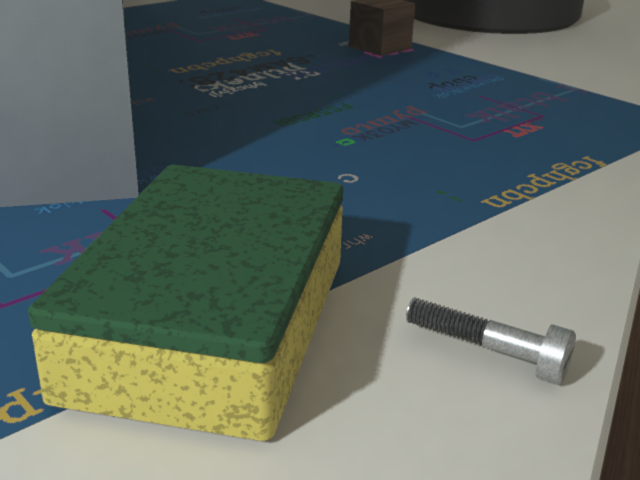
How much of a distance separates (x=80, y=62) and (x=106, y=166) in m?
0.041

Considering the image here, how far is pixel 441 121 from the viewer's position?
0.404m

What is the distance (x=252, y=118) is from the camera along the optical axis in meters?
0.400

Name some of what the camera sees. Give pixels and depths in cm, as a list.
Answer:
- bolt (500, 337): 22.1 cm
- cube (381, 26): 50.1 cm

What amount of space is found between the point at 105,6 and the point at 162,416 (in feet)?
0.505

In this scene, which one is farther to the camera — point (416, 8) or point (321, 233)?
point (416, 8)

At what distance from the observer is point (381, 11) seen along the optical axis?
49.7cm

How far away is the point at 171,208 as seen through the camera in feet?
0.785

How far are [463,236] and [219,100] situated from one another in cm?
18.1

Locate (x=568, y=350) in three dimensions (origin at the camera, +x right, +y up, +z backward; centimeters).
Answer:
(6.5, -2.9, -21.2)

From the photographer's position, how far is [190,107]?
411 mm

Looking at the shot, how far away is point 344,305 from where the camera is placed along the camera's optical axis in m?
0.251

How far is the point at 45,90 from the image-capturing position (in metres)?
0.288

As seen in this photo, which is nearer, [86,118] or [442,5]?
[86,118]

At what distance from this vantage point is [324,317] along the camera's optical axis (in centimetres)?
24.5

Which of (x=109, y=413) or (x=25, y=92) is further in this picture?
(x=25, y=92)

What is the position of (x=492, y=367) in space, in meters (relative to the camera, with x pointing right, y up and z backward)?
(0.048, -0.036, -0.225)

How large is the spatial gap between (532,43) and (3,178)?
14.95 inches
